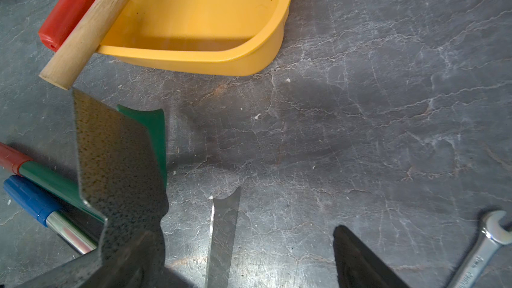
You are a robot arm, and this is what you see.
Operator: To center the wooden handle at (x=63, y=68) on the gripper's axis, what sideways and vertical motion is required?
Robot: 6.3 inches left, 2.1 inches up
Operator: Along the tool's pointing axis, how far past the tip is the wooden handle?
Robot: about 4.8 inches
